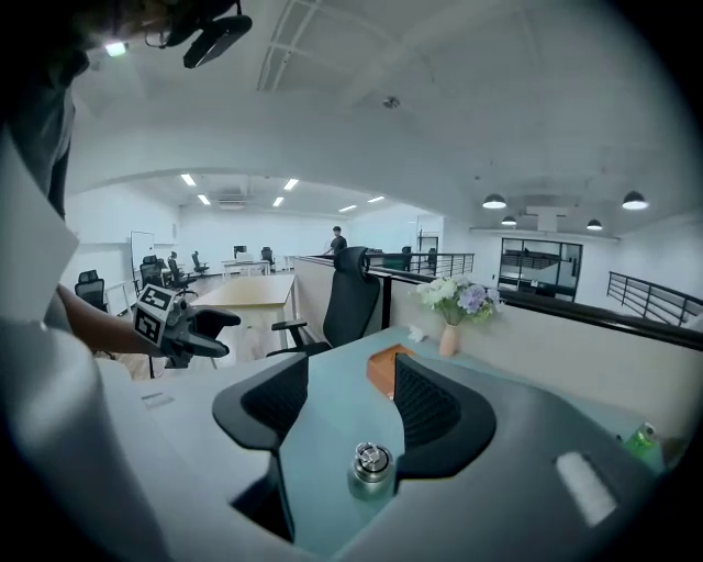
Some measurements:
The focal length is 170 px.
- From the camera's point of view, which is nearer: the point at (434, 243) or the point at (473, 273)?
- the point at (434, 243)
- Range to the point at (361, 187)? A rough figure will do.
- about 268 centimeters
- What distance separates the point at (337, 223) from the camera? A rough figure will do.
- about 592 centimeters
- The point at (293, 245) — depth? A rough figure will do.
- about 589 centimeters
- Check: the point at (357, 397) nearer than 90 centimeters to camera?
- yes
- What's the depth to the point at (426, 143)? A rough figure will do.
- about 276 centimeters
- What is the true 3D distance from the point at (426, 143) to the point at (434, 243)? A rough figure will do.
- about 309 centimeters
